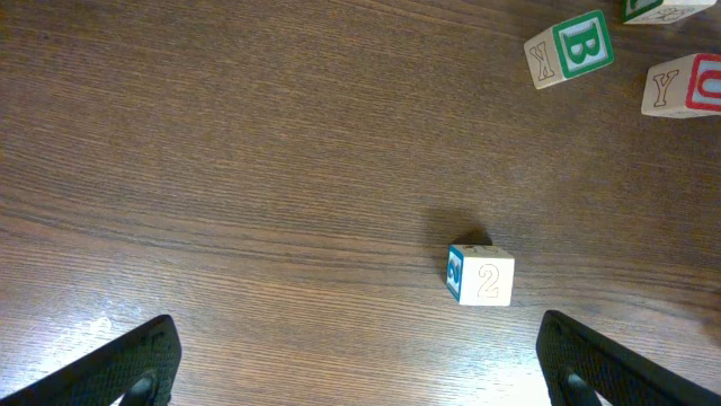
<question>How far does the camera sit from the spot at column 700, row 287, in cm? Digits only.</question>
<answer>25.1</answer>
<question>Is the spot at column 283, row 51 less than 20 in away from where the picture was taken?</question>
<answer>Yes.</answer>
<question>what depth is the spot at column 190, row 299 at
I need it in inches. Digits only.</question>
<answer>9.3</answer>
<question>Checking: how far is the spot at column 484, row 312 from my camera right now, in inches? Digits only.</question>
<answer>9.7</answer>
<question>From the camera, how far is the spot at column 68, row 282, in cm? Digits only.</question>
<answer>23.0</answer>
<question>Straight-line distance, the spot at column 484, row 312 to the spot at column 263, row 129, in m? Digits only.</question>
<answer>0.188</answer>
